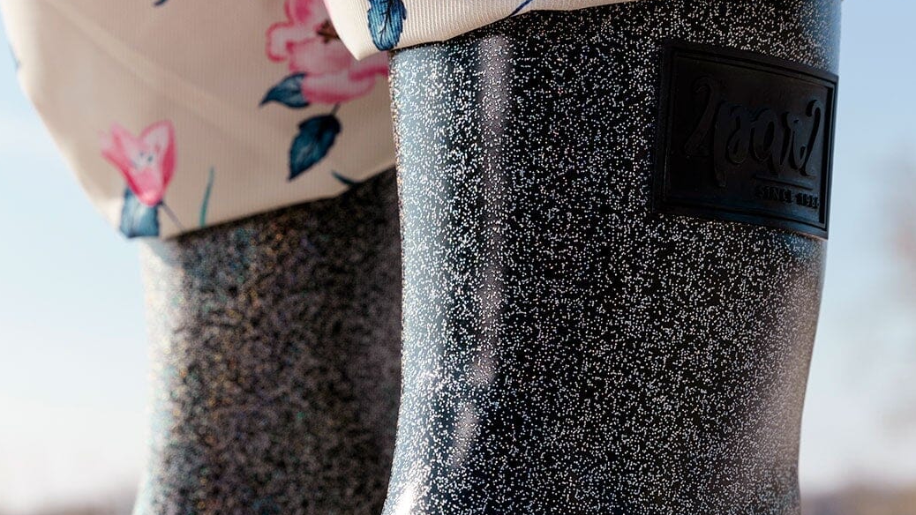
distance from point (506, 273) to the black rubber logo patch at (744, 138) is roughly 0.05 m
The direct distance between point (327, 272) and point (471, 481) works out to 0.15 m.
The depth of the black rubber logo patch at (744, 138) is 0.46 m.
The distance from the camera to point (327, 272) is 0.59 m.
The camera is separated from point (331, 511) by 0.59 m.
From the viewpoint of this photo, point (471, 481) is 0.45 m away.
